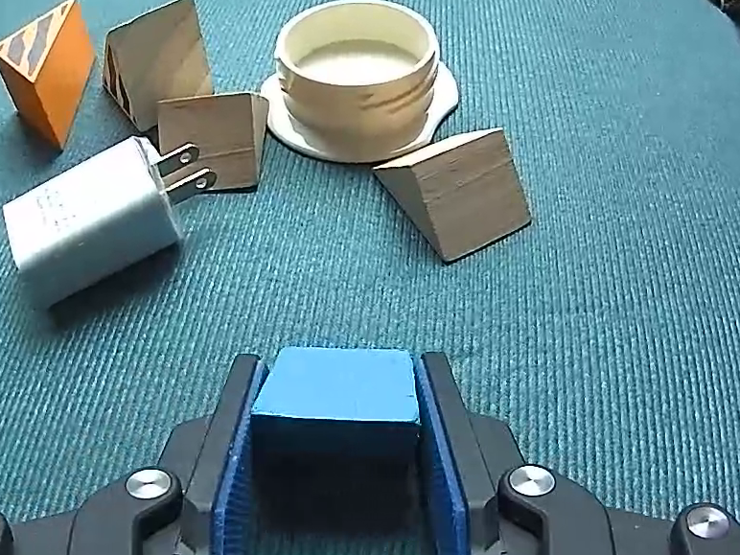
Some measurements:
**Question:** If a flashlight at the orange triangular block @ (46, 60) were aimed straight at the blue block @ (323, 403), which way across the photo would its beam point, left or right?
**Answer:** right

**Question:** To push the orange triangular block @ (46, 60) toward the blue block @ (323, 403), which side of the orange triangular block @ (46, 60) does my hand go on, right or left, from the camera's view?
**Answer:** left

**Question:** If the blue block @ (323, 403) and the orange triangular block @ (46, 60) were slid sideways until both sat on one line of sight from the camera, which would block the view of the other, the blue block @ (323, 403) or the orange triangular block @ (46, 60)?
**Answer:** the blue block

**Question:** Were both items moved onto the same ray from the camera without changing their distances, which would be the occluder, the blue block @ (323, 403) or the orange triangular block @ (46, 60)?
**Answer:** the blue block

